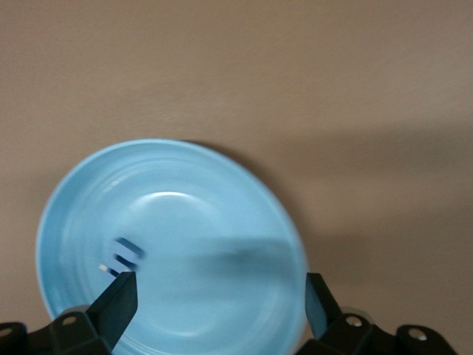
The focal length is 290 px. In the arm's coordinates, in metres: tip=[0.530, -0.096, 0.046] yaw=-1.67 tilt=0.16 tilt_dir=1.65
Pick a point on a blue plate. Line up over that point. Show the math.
Blue plate: at (222, 192)
Going straight down, the gripper lands at: (234, 257)
Gap right in the image: about -0.008 m
Gap up in the image: about 0.048 m
Image right, in the arm's axes = (cos(yaw), sin(yaw)) = (cos(-1.67), sin(-1.67)) = (-0.099, -0.995)
Image up, in the arm's axes = (-sin(yaw), cos(yaw)) = (0.995, -0.099)
Move = gap right * image right + gap up * image up = -0.008 * (-0.099, -0.995) + 0.048 * (0.995, -0.099) = (0.049, 0.003) m
Goal = tip + move = (0.530, -0.096) + (0.049, 0.003) = (0.579, -0.093) m
Length of the move = sqrt(0.049^2 + 0.003^2) = 0.049 m
Lined up before moving (within 0.02 m)? 0.049 >= 0.02, so no
